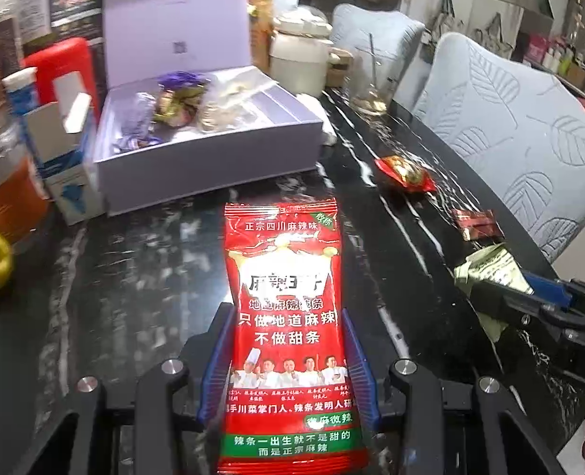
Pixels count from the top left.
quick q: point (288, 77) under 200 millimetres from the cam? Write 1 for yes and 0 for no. 0
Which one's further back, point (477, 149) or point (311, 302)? Point (477, 149)
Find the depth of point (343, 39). Roughly 781 millimetres
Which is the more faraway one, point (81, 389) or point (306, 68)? Point (306, 68)
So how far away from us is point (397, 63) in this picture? Roughly 389 millimetres
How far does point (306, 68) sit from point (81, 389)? Roughly 473 millimetres
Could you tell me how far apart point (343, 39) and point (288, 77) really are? Roughly 555 millimetres
